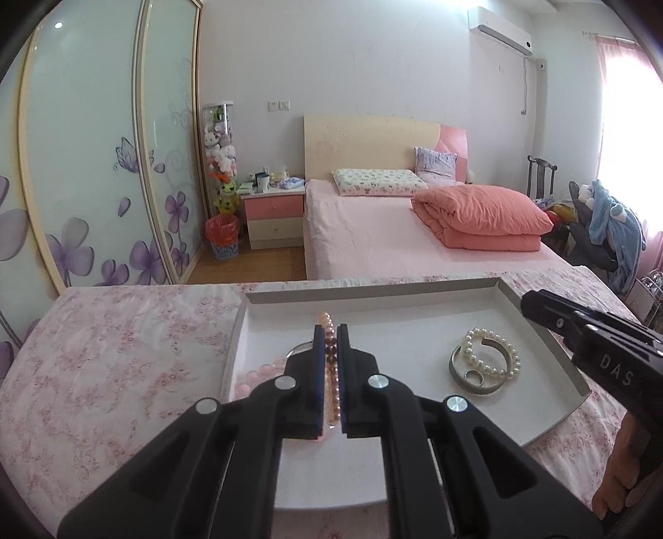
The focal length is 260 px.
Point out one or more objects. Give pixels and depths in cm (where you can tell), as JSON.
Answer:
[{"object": "wide silver cuff", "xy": [468, 379], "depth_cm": 19.9}, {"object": "white pearl bracelet", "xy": [493, 359]}, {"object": "pink flowery cover", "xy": [116, 365]}, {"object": "grey tray", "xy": [551, 344]}]

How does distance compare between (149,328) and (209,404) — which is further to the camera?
(149,328)

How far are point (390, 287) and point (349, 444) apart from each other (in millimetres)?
171

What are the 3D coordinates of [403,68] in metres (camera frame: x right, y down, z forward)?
(0.616, -1.708, 1.583)

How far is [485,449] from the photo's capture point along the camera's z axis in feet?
0.157

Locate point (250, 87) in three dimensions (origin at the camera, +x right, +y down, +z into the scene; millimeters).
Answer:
(-637, -1447, 1558)

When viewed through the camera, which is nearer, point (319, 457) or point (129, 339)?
point (319, 457)

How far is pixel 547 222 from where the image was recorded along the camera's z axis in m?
0.967

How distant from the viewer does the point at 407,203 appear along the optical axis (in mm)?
1575

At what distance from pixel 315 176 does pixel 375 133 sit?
0.615 metres

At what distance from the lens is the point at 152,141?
1.044 metres

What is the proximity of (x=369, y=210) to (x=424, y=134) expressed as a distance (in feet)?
3.571

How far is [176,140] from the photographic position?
1344 millimetres

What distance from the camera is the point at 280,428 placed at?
63 mm

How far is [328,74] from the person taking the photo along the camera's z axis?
158.5cm

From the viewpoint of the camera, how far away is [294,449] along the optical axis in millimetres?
152

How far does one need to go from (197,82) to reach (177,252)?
1.399 meters
